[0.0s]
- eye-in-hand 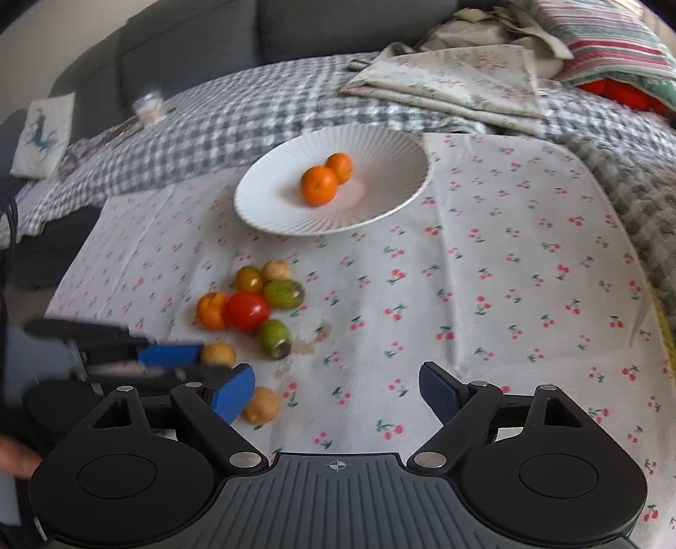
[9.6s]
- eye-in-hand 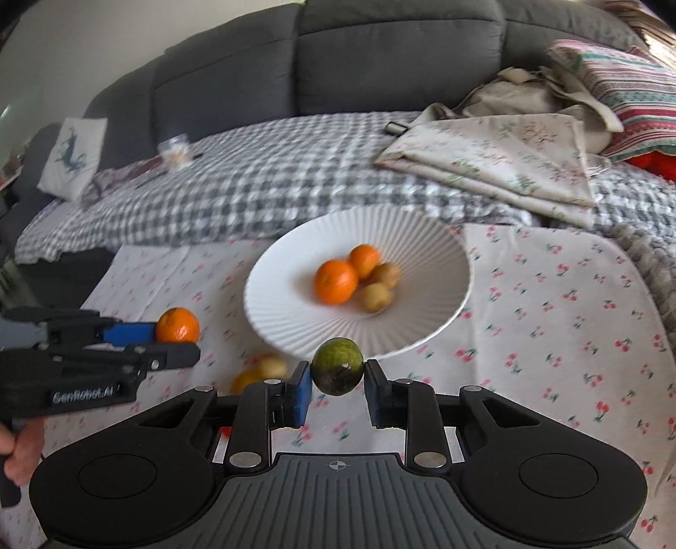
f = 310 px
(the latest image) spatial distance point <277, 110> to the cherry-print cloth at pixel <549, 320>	34.8 inches
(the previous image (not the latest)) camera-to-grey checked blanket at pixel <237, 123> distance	17.2 inches
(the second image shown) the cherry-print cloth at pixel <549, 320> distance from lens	9.7 inches
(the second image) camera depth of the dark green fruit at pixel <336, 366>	5.1 inches
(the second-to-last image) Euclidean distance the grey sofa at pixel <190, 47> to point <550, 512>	46.4 inches
